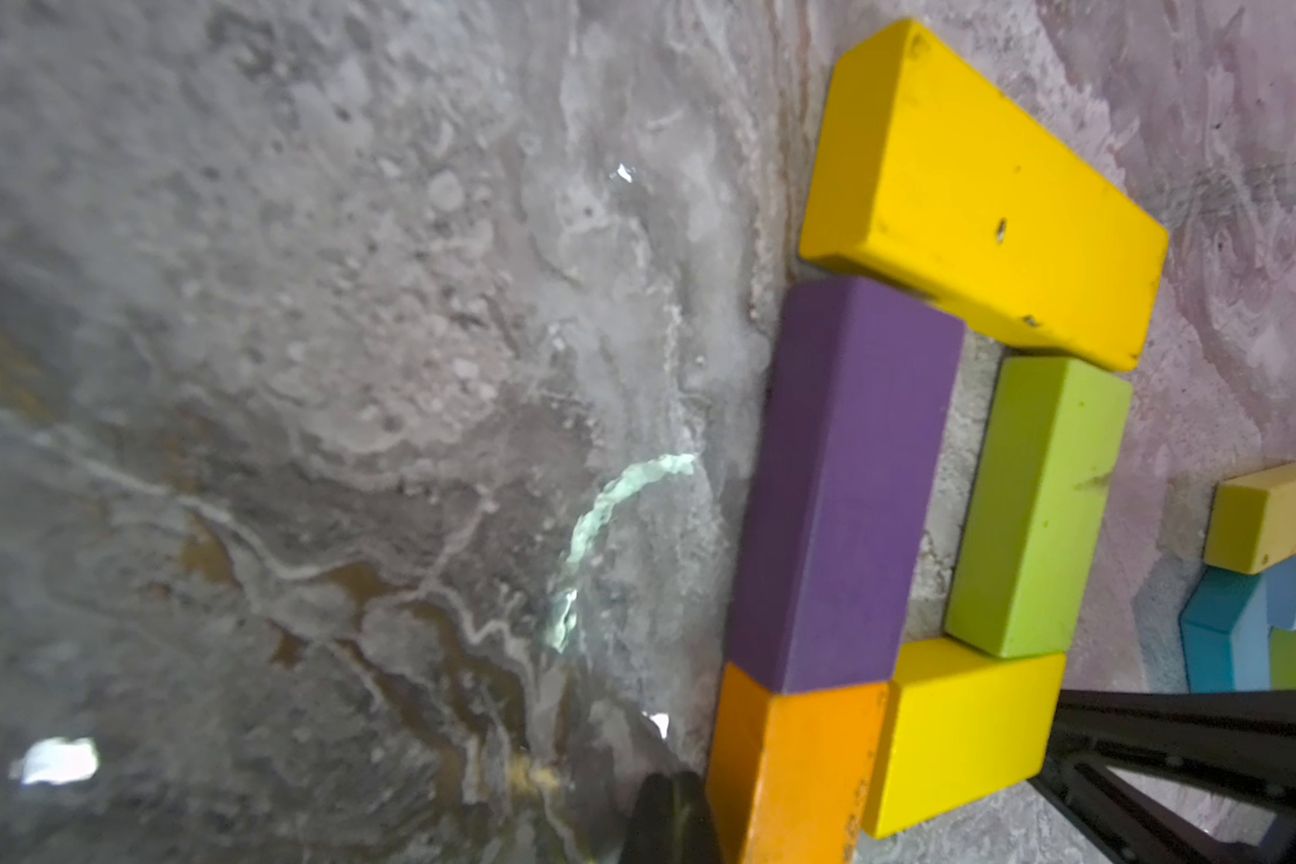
1. From this vantage point, how far off is the short yellow block at column 1274, row 510 (inches)? Answer in JSON.
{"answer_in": 7.6}
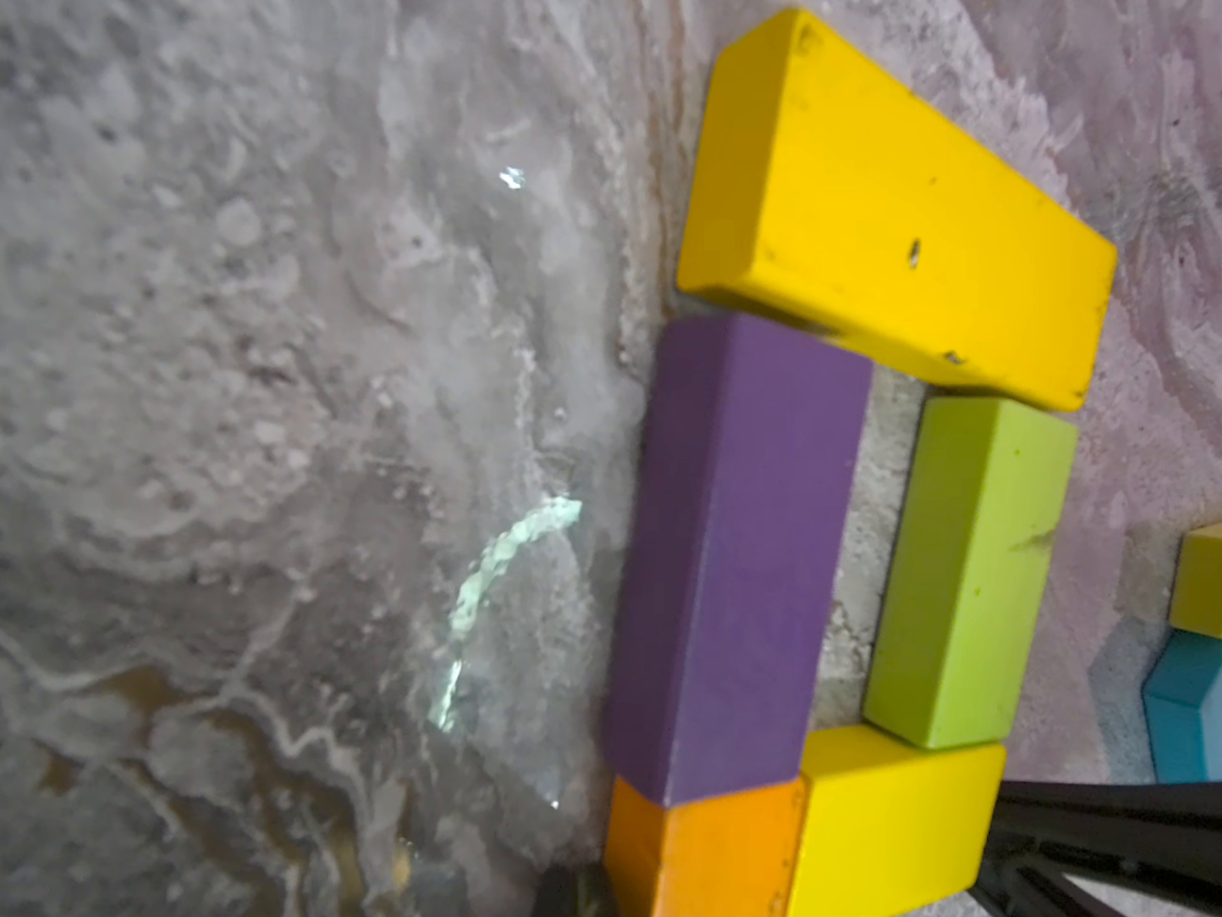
2. From this vantage point, how far off is the orange block at column 700, row 860 (inches)? Answer in JSON.
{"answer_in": 3.6}
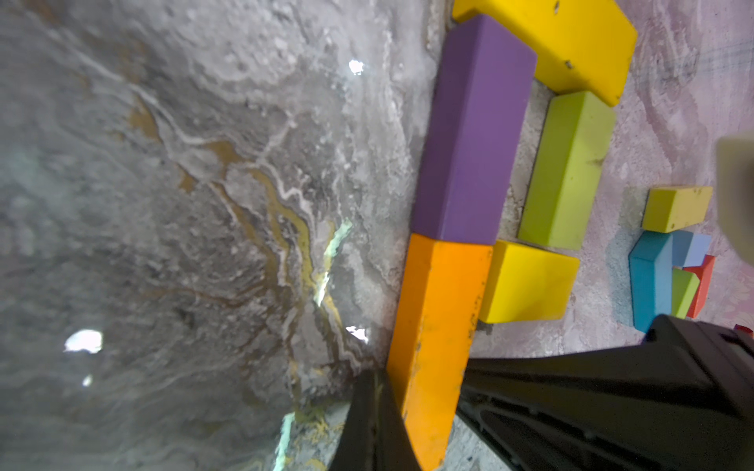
3. From this vantage point, how far off is the short yellow block at column 532, row 275 (inches)? Answer in JSON.
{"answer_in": 4.4}
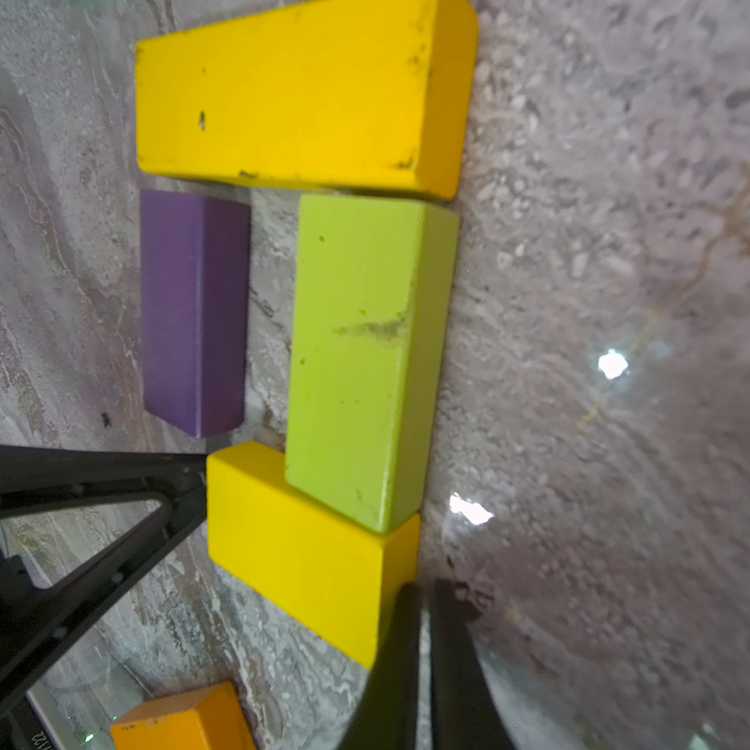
4. From this vantage point, how far off is the lime green block at column 377, row 245 (inches)? Answer in JSON.
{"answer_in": 3.0}
